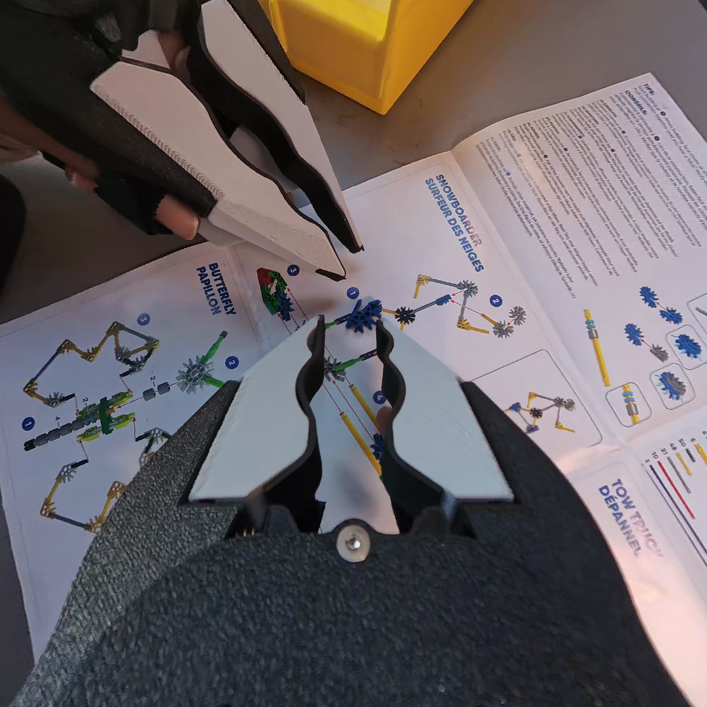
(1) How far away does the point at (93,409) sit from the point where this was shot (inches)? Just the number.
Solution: 6.1
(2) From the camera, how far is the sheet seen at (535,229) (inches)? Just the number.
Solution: 6.7
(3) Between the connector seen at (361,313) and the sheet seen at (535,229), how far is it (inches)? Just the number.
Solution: 4.4
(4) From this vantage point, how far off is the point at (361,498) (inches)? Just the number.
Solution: 5.7
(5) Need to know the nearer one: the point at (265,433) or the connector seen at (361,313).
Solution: point at (265,433)
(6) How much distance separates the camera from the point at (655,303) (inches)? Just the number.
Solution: 6.3
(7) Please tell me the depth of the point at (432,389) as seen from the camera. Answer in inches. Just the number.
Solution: 3.6
